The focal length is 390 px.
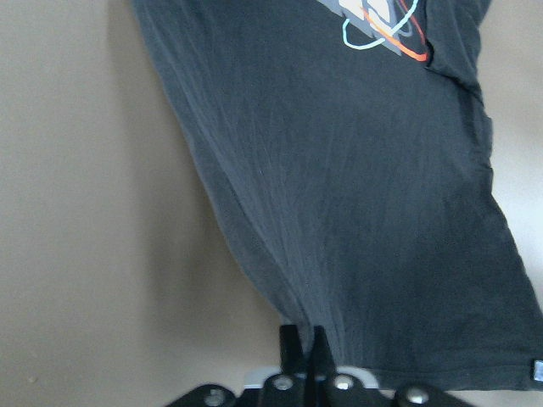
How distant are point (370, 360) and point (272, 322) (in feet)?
0.201

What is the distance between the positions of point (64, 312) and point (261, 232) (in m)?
0.109

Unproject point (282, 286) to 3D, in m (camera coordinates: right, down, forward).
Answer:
(0.005, 0.034, 0.167)

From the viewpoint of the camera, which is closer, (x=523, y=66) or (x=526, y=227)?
(x=526, y=227)

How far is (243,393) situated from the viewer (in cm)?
10.1

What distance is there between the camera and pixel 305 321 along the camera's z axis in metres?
0.143

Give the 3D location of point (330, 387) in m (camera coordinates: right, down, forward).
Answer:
(0.015, 0.047, 0.101)

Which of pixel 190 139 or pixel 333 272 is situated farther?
pixel 333 272

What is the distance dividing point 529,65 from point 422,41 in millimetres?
268

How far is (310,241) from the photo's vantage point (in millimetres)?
227

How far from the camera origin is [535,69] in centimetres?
58.9

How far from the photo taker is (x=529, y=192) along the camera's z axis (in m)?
0.528

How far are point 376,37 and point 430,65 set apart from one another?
3.42 inches

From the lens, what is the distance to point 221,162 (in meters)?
0.194

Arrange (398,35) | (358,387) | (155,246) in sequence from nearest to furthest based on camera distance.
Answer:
(358,387) < (155,246) < (398,35)

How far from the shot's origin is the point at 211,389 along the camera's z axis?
101 millimetres

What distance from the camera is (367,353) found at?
22.6cm

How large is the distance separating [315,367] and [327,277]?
0.113 meters

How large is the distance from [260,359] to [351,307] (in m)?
0.063

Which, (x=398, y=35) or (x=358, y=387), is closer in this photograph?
(x=358, y=387)

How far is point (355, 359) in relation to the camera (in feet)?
0.710

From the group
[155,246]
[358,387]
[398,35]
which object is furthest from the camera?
[398,35]

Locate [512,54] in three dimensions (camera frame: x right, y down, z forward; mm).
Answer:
(345, -217, 564)
